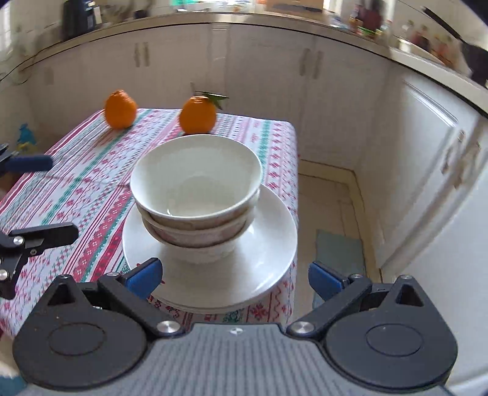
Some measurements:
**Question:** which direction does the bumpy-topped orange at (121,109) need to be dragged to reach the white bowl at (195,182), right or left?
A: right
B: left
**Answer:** A

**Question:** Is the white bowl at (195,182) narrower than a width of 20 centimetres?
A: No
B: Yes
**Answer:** B

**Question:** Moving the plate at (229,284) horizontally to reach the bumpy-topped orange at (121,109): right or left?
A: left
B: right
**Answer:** A

